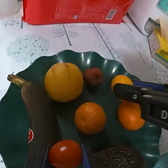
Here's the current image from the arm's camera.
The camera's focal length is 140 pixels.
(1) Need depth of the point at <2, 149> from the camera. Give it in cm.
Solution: The point at <2, 149> sits about 11.8 cm away.
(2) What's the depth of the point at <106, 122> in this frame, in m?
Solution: About 0.191 m.
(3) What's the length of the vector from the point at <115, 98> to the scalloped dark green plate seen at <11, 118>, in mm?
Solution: Around 160 mm, point to point.
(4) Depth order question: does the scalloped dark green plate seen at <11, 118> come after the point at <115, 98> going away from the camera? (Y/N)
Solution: N
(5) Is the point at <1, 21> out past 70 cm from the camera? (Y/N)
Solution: N
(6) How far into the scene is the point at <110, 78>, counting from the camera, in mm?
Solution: 231 mm.
